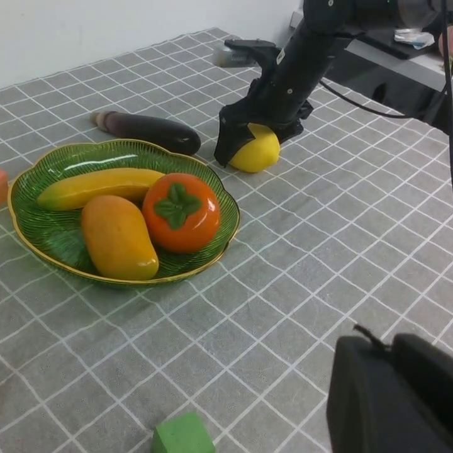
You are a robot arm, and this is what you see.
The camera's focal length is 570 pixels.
(1) How distant is the persimmon at (179, 205) from the mango at (121, 249)? [cm]
Solution: 8.1
(2) What's the camera's distance to the persimmon at (179, 205)? [cm]
Solution: 58.0
(3) Does the persimmon at (179, 205) fit in 5 cm of space side to side?
Solution: No.
(4) Would the mango at (121, 249) go between two walls 3.7 cm apart?
Solution: No.
